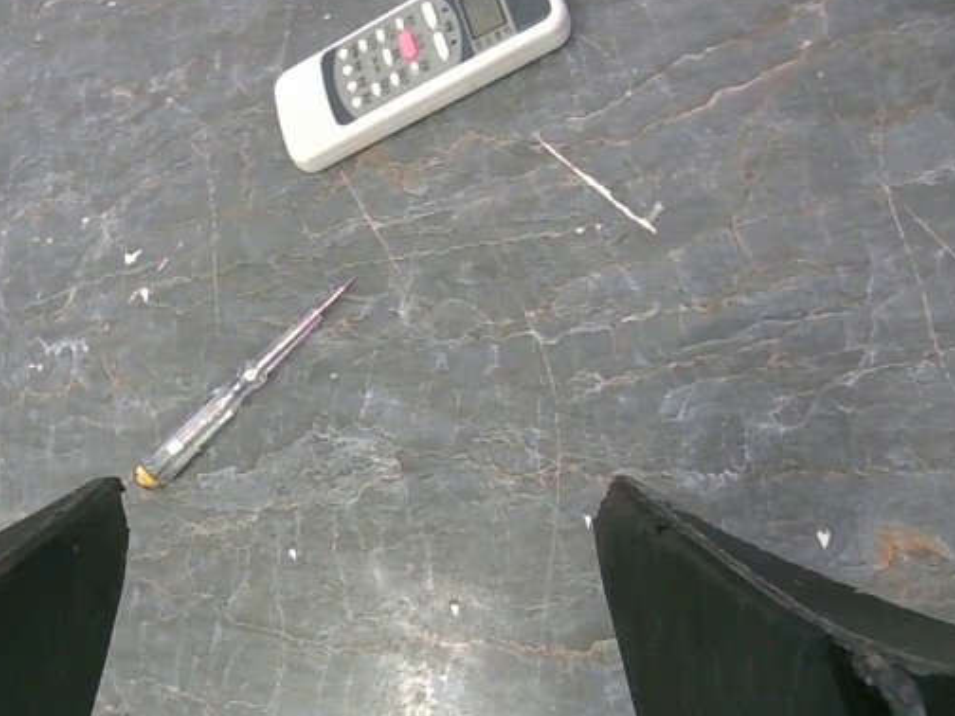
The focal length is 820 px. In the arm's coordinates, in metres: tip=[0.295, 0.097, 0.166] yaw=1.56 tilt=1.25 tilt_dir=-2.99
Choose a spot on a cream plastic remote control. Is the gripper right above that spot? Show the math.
Cream plastic remote control: pixel (487, 23)
Going straight down, the gripper lands at: (557, 580)
Offset right in the image ≈ -0.007 m
Offset up in the image ≈ 0.227 m
Image right, in the arm's axes = (cos(yaw), sin(yaw)) = (cos(1.56), sin(1.56)) = (0.011, 1.000)
Image up, in the arm's axes = (-sin(yaw), cos(yaw)) = (-1.000, 0.011)
Move = offset right × image right + offset up × image up = -0.007 × (0.011, 1.000) + 0.227 × (-1.000, 0.011) = (-0.227, -0.005) m
Target = tip + move = (0.295, 0.097) + (-0.227, -0.005) = (0.068, 0.092) m
Distance to move = √((-0.227)² + (-0.005)²) = 0.227 m
Lined up (within 0.02 m)? 0.227 ≥ 0.02, so no
